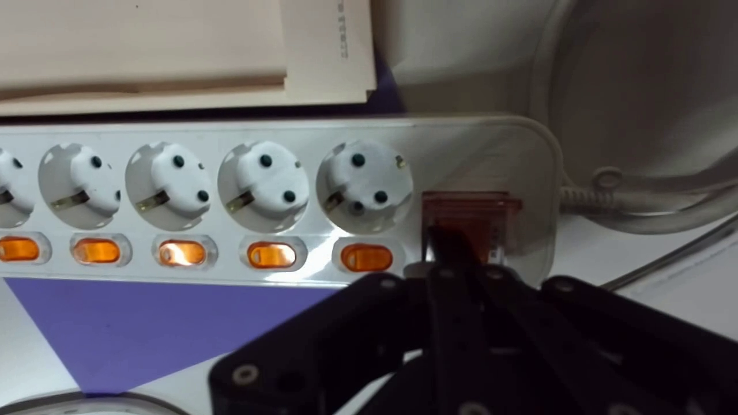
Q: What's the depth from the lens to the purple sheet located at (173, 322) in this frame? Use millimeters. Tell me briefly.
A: Close to 248 mm.
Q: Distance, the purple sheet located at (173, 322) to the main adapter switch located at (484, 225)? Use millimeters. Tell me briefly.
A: Roughly 189 mm in a straight line.
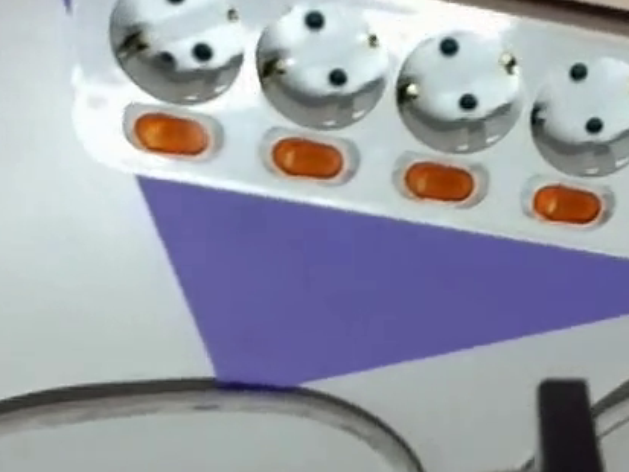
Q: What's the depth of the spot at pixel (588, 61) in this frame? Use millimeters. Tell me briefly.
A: Close to 351 mm.
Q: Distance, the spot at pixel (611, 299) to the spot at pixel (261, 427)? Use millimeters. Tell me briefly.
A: Roughly 149 mm in a straight line.
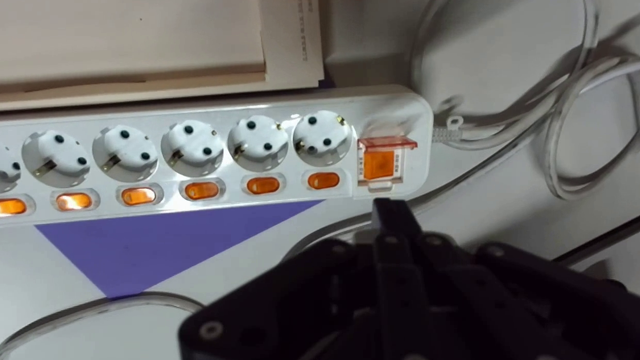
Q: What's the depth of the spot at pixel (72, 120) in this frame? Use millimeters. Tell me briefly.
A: Close to 232 mm.
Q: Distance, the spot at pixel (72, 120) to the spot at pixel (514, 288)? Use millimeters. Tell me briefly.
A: Roughly 250 mm in a straight line.
